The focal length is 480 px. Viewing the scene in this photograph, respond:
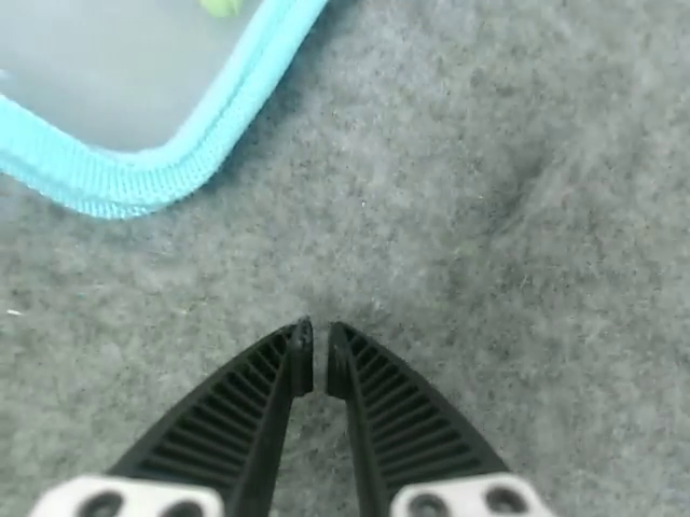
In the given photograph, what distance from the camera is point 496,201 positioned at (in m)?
0.148

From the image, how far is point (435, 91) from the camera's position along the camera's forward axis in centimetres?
14.7

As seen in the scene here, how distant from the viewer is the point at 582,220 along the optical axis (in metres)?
0.153

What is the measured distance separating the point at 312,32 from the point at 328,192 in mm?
46

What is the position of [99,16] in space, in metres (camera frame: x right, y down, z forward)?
(-0.067, -0.064, 0.128)

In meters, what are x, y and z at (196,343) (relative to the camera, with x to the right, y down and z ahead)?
(-0.042, 0.022, 0.128)

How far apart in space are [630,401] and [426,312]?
0.073 m

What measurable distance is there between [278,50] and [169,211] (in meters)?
0.051

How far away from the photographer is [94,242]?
12.5 centimetres

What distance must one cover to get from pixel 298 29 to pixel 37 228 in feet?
0.277

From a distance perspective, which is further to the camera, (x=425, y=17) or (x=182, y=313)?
(x=425, y=17)

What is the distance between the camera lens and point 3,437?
0.118 metres

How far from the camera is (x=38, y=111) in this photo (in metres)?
0.124

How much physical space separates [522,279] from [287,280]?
71mm

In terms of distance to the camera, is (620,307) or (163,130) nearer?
(163,130)

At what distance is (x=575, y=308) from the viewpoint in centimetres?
15.1

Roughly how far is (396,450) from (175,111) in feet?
0.336

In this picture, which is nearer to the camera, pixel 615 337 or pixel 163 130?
pixel 163 130

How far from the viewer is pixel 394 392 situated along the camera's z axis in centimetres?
10.0

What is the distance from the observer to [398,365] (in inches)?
4.24

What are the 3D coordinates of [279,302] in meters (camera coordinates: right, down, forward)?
(-0.021, 0.012, 0.133)
